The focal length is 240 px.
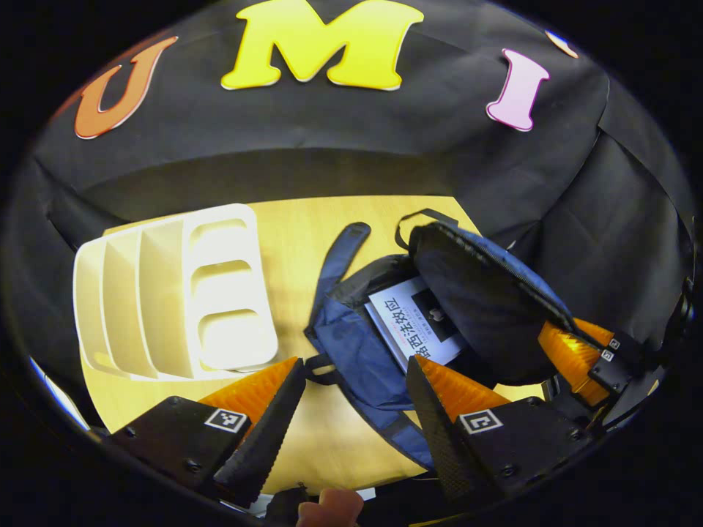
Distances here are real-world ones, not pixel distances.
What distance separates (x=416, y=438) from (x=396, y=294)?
0.975 ft

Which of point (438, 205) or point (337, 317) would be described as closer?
point (337, 317)

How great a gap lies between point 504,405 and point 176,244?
438mm

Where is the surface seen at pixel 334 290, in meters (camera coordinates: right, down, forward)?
(-0.030, 0.053, 0.404)

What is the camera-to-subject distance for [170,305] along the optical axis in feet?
1.195

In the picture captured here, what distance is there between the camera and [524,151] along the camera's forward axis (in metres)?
0.459

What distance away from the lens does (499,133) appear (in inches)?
16.61

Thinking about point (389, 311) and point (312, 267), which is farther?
point (312, 267)

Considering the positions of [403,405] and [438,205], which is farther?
[438,205]

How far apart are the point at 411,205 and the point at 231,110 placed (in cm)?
55.5

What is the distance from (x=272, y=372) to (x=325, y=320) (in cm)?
25.8

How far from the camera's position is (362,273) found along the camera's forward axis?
0.423 m

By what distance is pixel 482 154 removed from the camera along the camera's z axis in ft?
1.660

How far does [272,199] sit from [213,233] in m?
0.323

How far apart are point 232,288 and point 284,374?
0.571ft

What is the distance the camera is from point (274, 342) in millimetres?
240

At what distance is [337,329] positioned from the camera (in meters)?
0.366

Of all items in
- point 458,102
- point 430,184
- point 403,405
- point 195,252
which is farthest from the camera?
point 430,184

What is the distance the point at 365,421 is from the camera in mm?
303

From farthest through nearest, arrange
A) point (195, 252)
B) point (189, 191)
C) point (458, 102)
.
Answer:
point (189, 191) → point (458, 102) → point (195, 252)

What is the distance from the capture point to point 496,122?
1.285 ft

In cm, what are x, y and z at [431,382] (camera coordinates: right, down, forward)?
(4.2, 7.2, 10.3)

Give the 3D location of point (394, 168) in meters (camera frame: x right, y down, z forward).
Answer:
(0.108, -0.279, 0.547)
